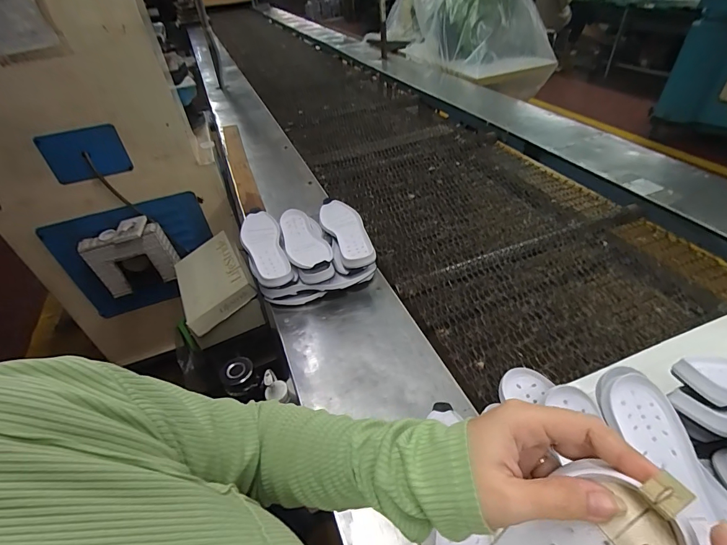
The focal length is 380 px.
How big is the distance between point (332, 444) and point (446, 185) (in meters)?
1.095

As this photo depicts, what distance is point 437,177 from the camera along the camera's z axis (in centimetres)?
130.6

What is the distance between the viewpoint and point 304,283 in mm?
820

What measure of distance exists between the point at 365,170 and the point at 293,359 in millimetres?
852

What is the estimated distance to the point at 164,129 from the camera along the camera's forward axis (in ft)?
3.590

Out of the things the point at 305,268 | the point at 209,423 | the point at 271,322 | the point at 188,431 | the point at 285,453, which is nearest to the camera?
the point at 188,431

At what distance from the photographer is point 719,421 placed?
467mm

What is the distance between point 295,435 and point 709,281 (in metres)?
0.980

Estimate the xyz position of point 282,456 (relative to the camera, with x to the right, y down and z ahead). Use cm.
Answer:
(-6.7, 15.3, 31.6)

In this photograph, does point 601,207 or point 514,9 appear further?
point 514,9

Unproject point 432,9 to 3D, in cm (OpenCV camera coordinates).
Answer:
(41.5, -157.1, 227.6)

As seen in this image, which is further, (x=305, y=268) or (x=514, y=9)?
(x=514, y=9)

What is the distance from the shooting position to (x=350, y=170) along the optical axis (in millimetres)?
1403

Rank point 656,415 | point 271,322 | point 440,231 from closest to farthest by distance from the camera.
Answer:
point 656,415, point 440,231, point 271,322

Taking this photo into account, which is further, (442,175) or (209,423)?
(442,175)

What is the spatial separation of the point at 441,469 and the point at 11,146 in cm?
130.5

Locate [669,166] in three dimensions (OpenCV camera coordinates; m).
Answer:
(0.951, -0.328, 1.185)

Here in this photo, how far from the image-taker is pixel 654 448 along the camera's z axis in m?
0.455

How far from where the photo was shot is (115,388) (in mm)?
221

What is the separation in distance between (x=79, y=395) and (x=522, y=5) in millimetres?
2764

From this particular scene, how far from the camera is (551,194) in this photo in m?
1.164

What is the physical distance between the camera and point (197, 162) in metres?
1.207

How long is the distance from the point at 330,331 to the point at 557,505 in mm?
607
